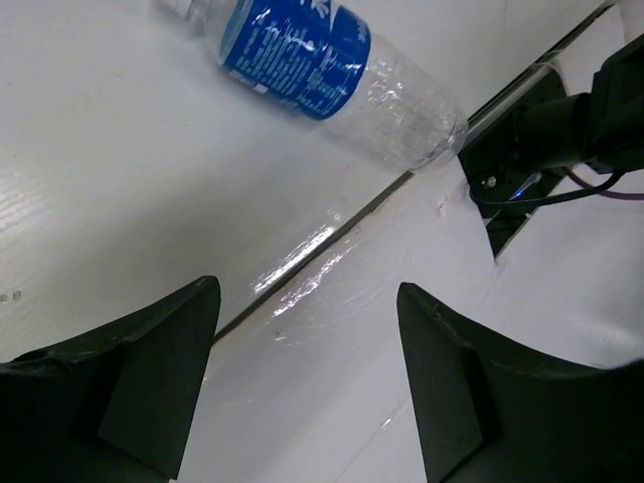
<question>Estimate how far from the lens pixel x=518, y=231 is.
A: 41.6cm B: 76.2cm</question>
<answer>A</answer>
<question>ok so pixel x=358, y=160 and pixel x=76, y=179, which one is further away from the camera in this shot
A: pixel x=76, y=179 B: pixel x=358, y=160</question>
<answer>B</answer>
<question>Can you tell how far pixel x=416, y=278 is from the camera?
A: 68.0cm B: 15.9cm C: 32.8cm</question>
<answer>C</answer>
